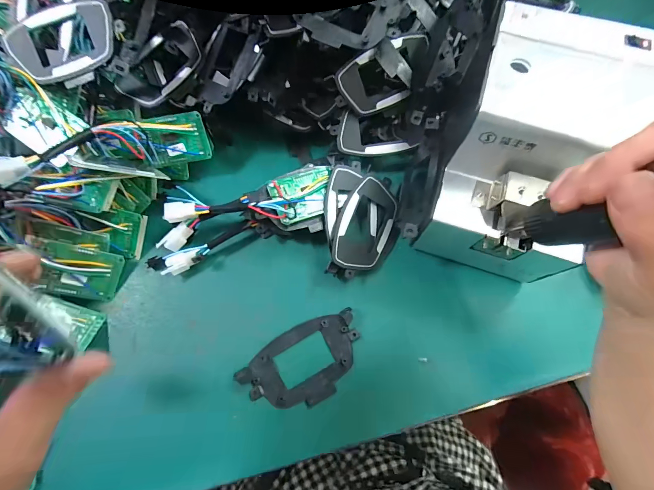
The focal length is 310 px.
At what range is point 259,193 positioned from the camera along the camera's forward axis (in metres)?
0.305

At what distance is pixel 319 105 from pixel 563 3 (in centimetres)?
37.7

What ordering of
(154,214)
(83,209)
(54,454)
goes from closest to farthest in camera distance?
(54,454)
(83,209)
(154,214)

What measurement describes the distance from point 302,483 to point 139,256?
34.5 centimetres

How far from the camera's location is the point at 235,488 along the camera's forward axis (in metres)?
0.419

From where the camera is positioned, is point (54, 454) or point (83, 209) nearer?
point (54, 454)

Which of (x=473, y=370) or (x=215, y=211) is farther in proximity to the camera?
(x=215, y=211)

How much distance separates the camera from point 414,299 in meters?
0.321

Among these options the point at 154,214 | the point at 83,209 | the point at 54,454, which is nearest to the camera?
the point at 54,454

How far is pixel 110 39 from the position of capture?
0.287 metres

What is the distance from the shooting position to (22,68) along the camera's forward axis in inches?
11.28

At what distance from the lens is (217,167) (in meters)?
0.374

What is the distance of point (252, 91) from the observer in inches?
12.83

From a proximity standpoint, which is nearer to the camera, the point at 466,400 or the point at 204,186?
the point at 466,400

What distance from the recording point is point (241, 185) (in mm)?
376

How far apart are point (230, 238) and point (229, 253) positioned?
0.055 ft

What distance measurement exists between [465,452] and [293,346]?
327 mm

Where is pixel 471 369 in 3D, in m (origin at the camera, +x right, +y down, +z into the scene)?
(0.138, 0.119, 0.292)

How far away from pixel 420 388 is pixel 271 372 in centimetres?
14.5

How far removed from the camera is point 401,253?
32.9 centimetres

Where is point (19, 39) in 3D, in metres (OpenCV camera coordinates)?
(-0.284, -0.190, 0.283)

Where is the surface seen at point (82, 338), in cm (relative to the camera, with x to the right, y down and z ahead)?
(-23.2, 8.9, 29.0)

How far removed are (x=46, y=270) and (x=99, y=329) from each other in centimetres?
7.3
